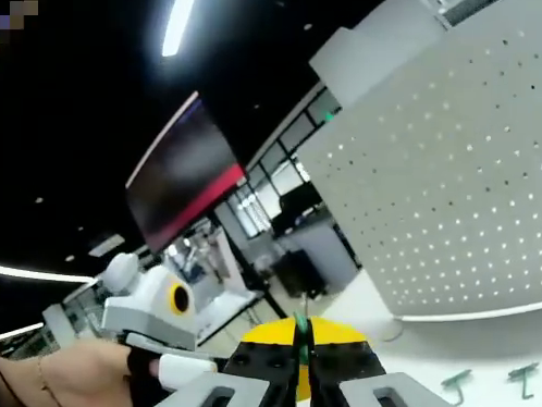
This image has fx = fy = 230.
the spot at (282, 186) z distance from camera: 210.3 in.
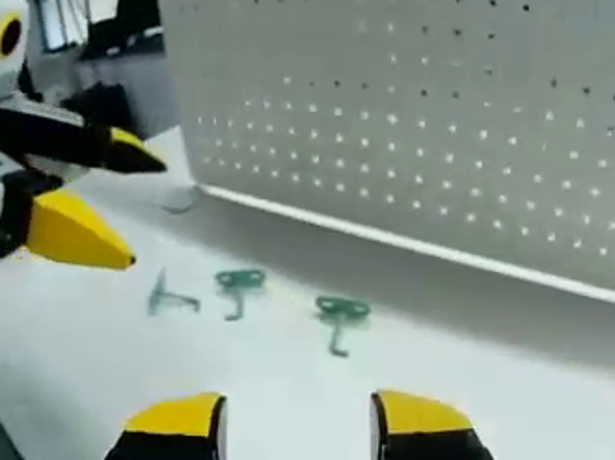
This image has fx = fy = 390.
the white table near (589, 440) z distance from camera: 7.4 in.
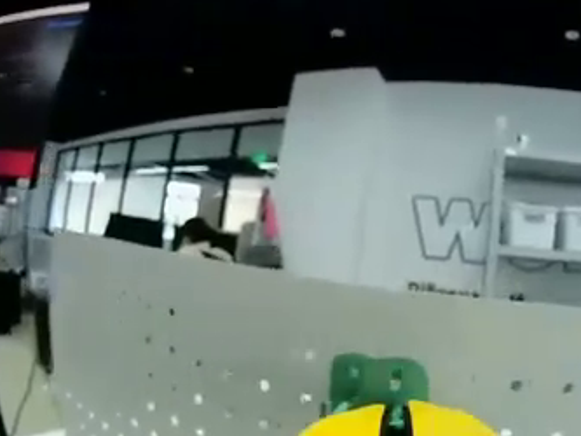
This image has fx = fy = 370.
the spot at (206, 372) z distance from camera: 8.4 in.
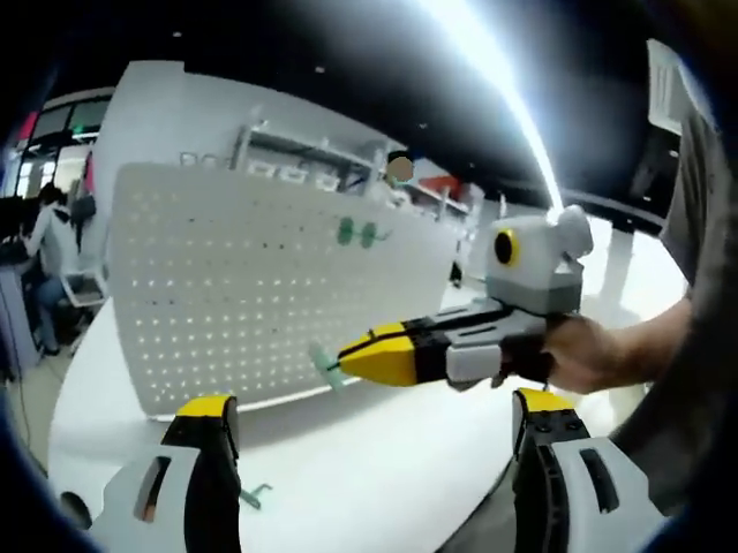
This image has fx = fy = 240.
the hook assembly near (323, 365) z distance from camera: 6.0 in.
